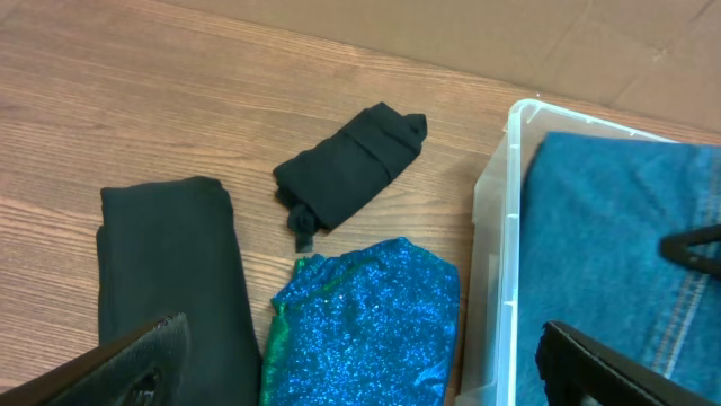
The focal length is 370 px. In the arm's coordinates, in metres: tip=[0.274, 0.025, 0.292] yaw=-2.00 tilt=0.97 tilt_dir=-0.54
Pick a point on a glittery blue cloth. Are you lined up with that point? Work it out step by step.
Glittery blue cloth: pixel (364, 327)
Spot straight below the gripper: (314, 381)
Error right in the picture ≈ 0.040 m
Error up in the picture ≈ 0.045 m
Picture right, in the arm's axes = (cos(yaw), sin(yaw)) = (cos(-2.00), sin(-2.00)) = (-0.416, -0.909)
Picture up, in the arm's axes = (-sin(yaw), cos(yaw)) = (0.909, -0.416)
Move = error right × picture right + error up × picture up = 0.040 × (-0.416, -0.909) + 0.045 × (0.909, -0.416) = (0.024, -0.055) m
New position = tip + move = (0.274, 0.025) + (0.024, -0.055) = (0.298, -0.030) m
Distance to move = √(0.024² + (-0.055)²) = 0.060 m
Lined up (within 0.02 m)? 0.060 ≥ 0.02, so no
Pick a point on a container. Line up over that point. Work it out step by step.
Container: pixel (536, 117)
Spot straight below the gripper: (314, 381)
Error right in the picture ≈ 0.221 m
Error up in the picture ≈ 0.263 m
Picture right, in the arm's axes = (cos(yaw), sin(yaw)) = (cos(-2.00), sin(-2.00)) = (-0.416, -0.909)
Picture up, in the arm's axes = (-sin(yaw), cos(yaw)) = (0.909, -0.416)
Move = error right × picture right + error up × picture up = 0.221 × (-0.416, -0.909) + 0.263 × (0.909, -0.416) = (0.147, -0.310) m
New position = tip + move = (0.274, 0.025) + (0.147, -0.310) = (0.421, -0.285) m
Distance to move = √(0.147² + (-0.310)²) = 0.343 m
Lined up to begin with (within 0.02 m)? 0.343 ≥ 0.02, so no
